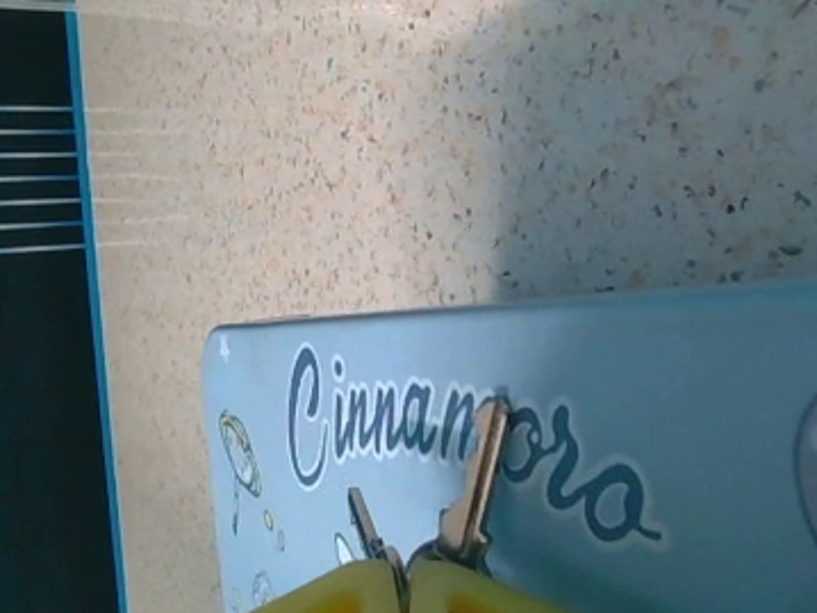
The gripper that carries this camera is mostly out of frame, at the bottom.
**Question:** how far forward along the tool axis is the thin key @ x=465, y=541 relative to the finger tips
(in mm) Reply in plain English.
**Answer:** Along the gripper's pointing direction, the thin key @ x=465, y=541 lies ahead of the fingertips by 7mm.

